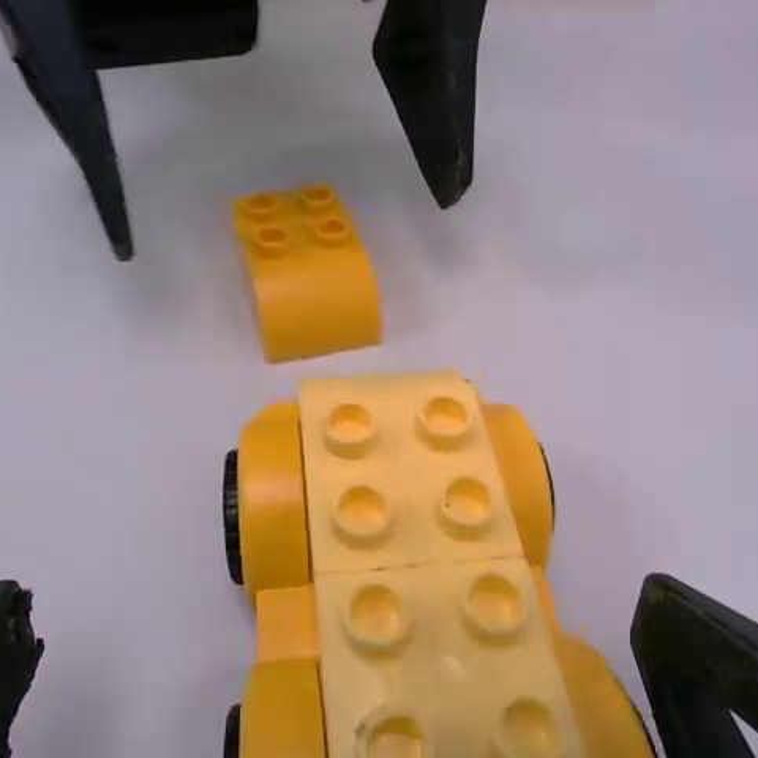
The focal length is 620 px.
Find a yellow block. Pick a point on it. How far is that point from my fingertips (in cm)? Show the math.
Where the fingertips would meet: at (333, 613), depth ~ 9.5 cm
Yellow block: at (307, 261), depth ~ 16.4 cm
Ahead = object depth - fingertip depth = 16.4 - 9.5 = 6.9 cm
Right of the fingertips ~ -0.6 cm
Down from the fingertips ~ -6.8 cm
Total distance = sqrt(ahead**2 + right**2 + down**2) = sqrt(6.9**2 + (-0.6)**2 + (-6.8)**2) = 9.7 cm
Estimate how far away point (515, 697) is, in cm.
7.9
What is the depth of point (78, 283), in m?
0.187
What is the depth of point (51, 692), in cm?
11.5
